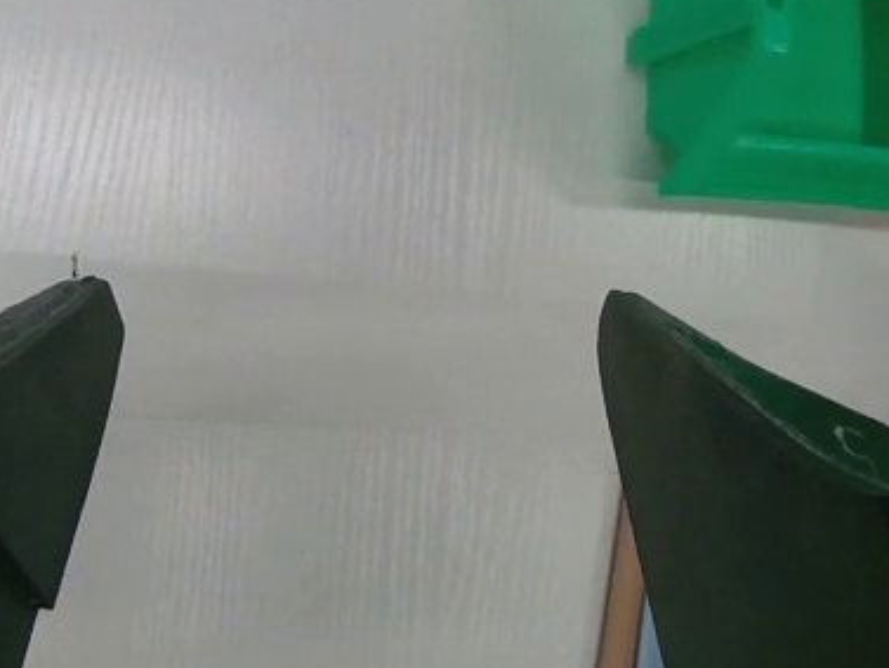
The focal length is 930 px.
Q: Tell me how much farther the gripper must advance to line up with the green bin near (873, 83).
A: around 188 mm
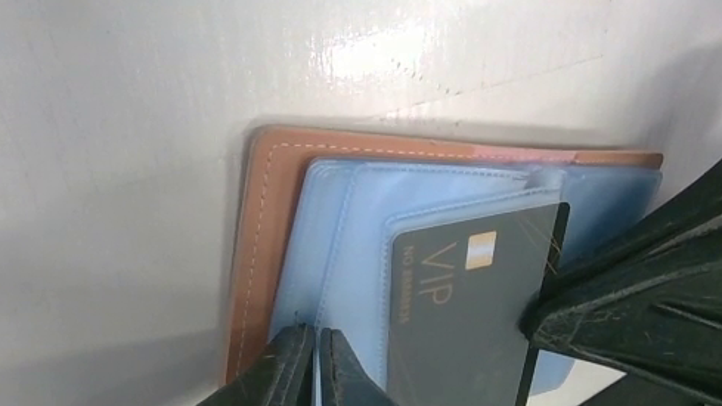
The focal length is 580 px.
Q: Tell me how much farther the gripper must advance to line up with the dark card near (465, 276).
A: around 21 mm
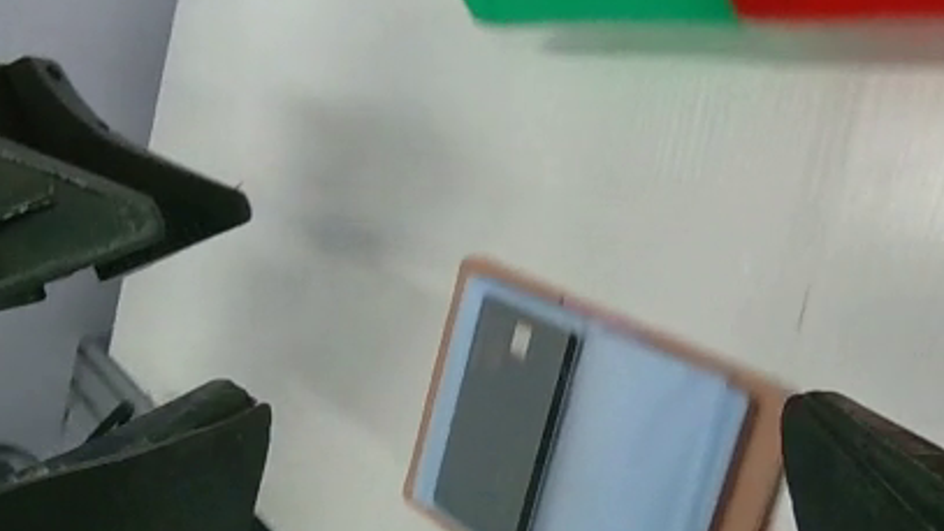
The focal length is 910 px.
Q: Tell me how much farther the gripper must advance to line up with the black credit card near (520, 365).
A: around 108 mm
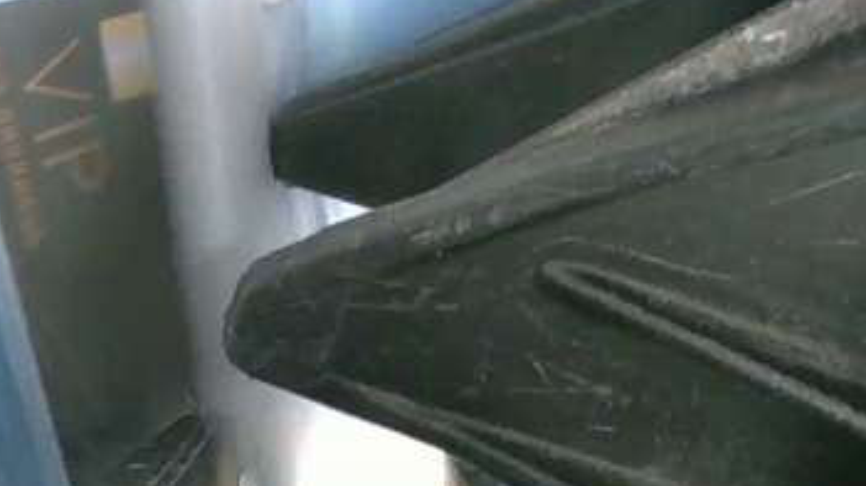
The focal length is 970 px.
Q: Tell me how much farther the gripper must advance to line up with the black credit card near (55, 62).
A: around 25 mm
